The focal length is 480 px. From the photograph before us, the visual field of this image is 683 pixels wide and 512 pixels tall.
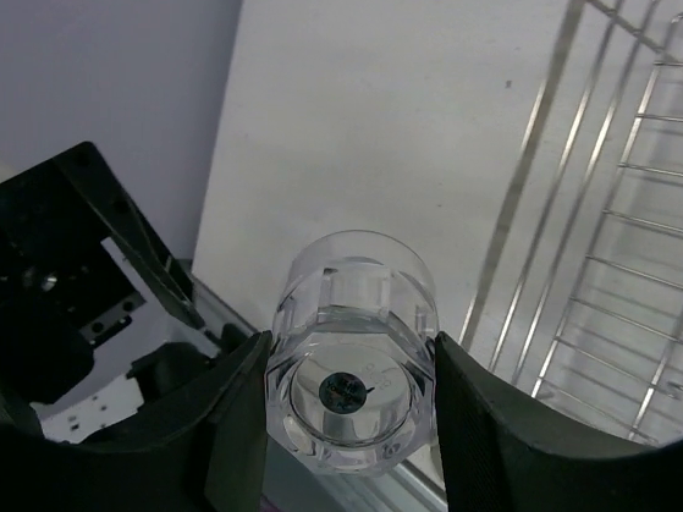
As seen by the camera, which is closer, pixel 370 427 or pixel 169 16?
pixel 370 427

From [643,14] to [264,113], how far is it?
43.4cm

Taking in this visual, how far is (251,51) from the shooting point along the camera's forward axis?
2.139ft

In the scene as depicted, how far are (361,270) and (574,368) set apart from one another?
25.3 centimetres

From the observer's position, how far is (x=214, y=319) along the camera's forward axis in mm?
700

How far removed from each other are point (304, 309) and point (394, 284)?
0.03 metres

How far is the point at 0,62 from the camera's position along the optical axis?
1.869 ft

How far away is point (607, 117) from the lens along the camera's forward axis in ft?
1.04

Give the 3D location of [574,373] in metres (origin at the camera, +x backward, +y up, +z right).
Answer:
(-0.328, -0.082, 0.163)

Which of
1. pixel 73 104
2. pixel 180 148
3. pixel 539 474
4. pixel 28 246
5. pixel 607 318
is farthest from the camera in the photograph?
pixel 180 148

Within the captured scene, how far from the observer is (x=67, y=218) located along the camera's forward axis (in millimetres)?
245

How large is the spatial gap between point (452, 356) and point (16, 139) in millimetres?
678

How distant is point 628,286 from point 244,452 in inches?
11.53

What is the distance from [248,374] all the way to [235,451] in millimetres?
18

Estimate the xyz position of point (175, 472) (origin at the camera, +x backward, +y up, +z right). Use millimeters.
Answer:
(-63, -28, -22)

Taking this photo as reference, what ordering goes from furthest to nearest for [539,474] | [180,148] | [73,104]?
[180,148] → [73,104] → [539,474]

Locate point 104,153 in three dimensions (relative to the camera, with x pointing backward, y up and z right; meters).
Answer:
(-0.679, 0.143, -0.331)

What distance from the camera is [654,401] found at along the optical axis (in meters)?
0.29

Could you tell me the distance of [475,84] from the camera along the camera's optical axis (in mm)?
393

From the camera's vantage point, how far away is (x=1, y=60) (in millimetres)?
570

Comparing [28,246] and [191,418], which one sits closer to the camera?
[191,418]

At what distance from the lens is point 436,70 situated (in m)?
0.42
